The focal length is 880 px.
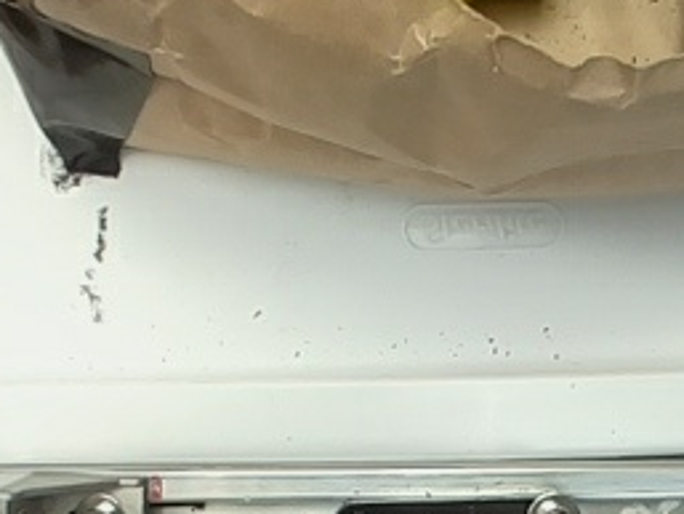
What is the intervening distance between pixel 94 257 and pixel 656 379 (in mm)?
177

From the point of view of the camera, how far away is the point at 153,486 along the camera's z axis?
26.7 centimetres

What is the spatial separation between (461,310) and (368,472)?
5.8 centimetres

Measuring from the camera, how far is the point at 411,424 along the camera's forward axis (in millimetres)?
268

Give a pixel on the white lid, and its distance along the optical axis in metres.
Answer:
(456,302), 0.270 metres

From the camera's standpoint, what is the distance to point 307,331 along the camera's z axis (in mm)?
271

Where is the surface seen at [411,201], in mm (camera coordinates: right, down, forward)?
(21, -17, 274)

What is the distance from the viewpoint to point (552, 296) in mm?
269

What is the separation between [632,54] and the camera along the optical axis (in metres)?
0.28

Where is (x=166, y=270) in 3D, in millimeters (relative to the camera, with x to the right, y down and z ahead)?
(-54, 4, 274)

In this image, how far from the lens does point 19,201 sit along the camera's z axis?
276mm

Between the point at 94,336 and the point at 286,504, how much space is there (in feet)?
0.26

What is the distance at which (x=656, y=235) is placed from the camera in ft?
0.89

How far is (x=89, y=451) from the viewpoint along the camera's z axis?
26.7 centimetres

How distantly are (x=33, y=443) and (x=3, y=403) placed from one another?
1.5 centimetres
